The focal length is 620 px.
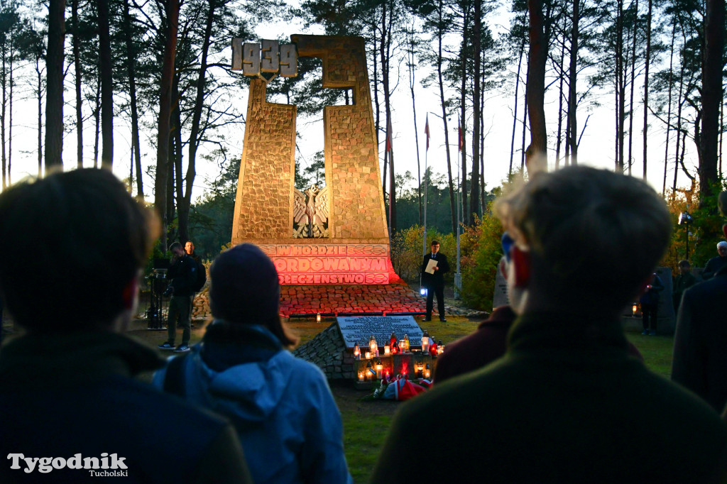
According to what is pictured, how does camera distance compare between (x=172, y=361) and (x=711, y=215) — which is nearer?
(x=172, y=361)

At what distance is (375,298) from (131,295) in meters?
15.5

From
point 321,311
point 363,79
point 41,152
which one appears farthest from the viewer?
point 41,152

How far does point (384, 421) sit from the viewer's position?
236 inches

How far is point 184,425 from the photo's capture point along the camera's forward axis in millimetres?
1018

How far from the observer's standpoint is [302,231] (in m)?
18.9

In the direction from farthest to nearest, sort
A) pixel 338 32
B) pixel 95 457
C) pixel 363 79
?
pixel 338 32
pixel 363 79
pixel 95 457

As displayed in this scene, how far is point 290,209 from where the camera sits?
18.6 meters

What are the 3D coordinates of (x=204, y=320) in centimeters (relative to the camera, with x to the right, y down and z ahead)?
(-366, 180, 1419)

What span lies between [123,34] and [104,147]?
693cm

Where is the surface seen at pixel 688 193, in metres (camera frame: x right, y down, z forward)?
(9.91, -1.48, 18.84)

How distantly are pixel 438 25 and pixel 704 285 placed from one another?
26944 mm

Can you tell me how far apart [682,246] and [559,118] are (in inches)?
708

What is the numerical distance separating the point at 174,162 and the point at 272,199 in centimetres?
980

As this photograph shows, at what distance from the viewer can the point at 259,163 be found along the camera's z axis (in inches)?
737

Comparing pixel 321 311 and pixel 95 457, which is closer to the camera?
pixel 95 457

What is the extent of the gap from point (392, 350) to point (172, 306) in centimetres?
356

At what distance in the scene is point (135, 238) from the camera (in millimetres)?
1146

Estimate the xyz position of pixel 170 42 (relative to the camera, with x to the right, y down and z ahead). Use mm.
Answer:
(-5178, -5350, 16531)

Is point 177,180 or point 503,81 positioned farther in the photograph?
point 503,81

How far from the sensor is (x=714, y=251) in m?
12.1

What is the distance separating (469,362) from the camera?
2.16m

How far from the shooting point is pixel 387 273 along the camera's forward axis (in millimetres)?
18562
